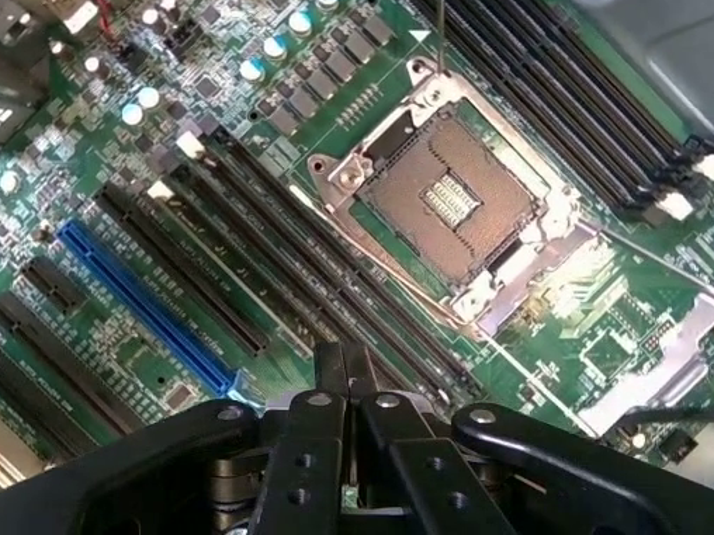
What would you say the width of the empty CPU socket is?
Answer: 5.9 cm
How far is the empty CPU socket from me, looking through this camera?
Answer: 22.3 cm
